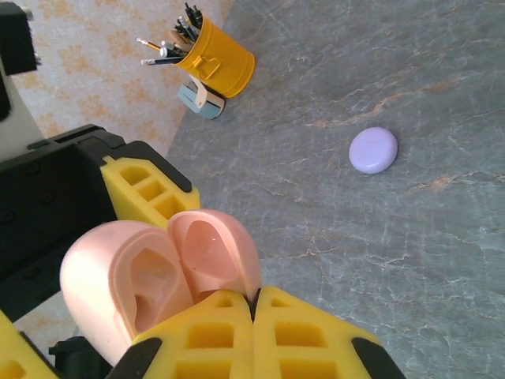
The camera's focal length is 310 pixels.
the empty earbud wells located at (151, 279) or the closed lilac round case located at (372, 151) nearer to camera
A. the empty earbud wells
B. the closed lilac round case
A. the empty earbud wells
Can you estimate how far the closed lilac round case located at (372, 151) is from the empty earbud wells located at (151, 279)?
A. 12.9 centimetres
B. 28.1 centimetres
B. 28.1 centimetres
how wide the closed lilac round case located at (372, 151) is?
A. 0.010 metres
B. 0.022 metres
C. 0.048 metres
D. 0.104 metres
C. 0.048 metres
